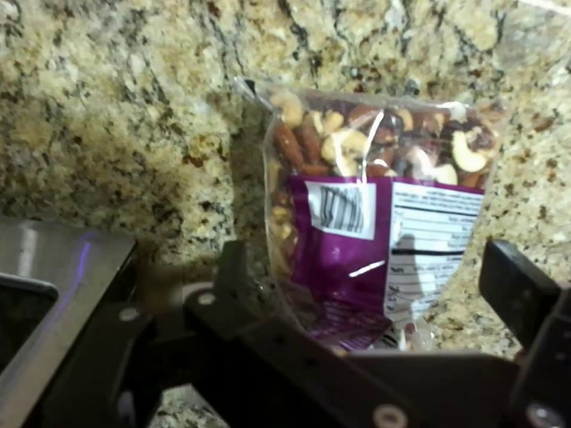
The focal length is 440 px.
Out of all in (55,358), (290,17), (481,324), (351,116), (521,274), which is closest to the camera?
(521,274)

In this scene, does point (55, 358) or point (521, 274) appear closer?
point (521, 274)

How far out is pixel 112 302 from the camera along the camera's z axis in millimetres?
207

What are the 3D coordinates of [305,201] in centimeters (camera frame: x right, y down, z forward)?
(0.9, -0.6, 20.1)

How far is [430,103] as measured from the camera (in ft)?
0.661

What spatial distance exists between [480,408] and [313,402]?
33 millimetres

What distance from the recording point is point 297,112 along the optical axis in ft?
0.646

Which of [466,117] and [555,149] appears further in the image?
[555,149]

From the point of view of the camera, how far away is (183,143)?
24.8cm

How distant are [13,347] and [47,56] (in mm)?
150

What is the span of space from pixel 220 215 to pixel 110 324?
0.168m

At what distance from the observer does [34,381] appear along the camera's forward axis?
0.484 ft

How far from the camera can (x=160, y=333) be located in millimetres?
109

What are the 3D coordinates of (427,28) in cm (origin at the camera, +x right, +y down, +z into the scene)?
(7.2, -9.5, 22.2)

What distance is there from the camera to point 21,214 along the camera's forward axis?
26.8cm

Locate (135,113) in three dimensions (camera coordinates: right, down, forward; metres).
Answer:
(-0.082, -0.055, 0.241)

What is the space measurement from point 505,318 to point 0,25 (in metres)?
0.265

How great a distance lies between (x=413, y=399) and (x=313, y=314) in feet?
0.436

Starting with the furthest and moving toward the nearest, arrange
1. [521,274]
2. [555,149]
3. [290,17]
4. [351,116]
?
1. [555,149]
2. [290,17]
3. [351,116]
4. [521,274]

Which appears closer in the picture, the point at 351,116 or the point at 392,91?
the point at 351,116

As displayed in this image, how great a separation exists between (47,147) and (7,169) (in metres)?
0.029

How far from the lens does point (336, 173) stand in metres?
0.194

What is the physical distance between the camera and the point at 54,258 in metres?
0.209
